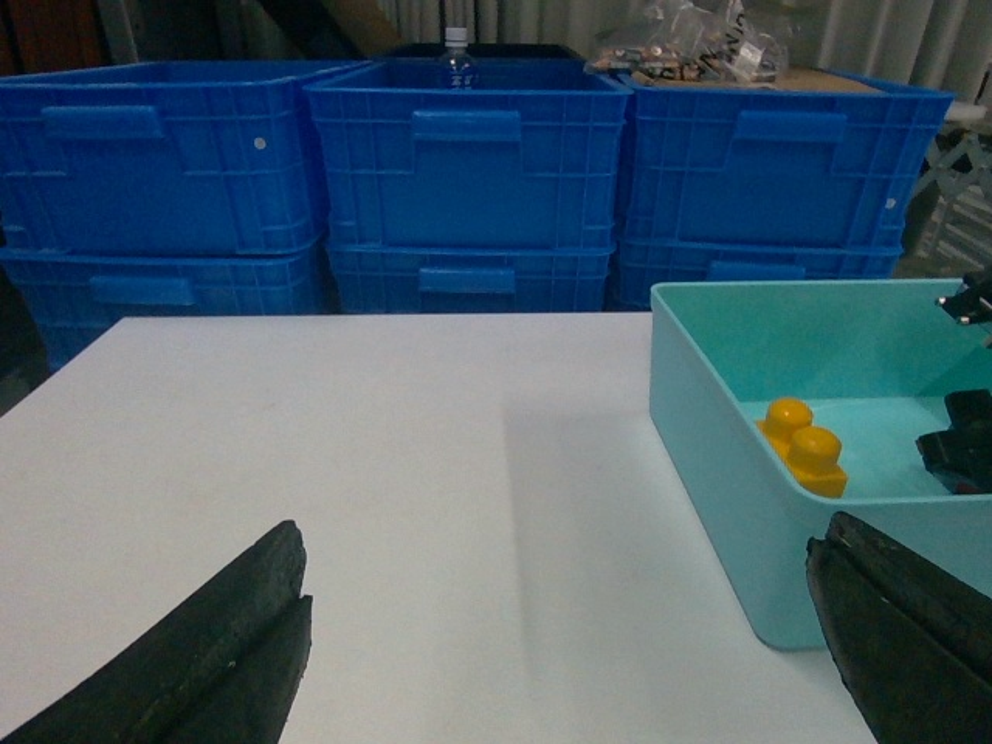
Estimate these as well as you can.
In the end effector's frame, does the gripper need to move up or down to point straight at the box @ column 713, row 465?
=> down
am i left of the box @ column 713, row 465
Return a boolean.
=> True
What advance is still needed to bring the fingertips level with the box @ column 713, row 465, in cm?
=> 19.5
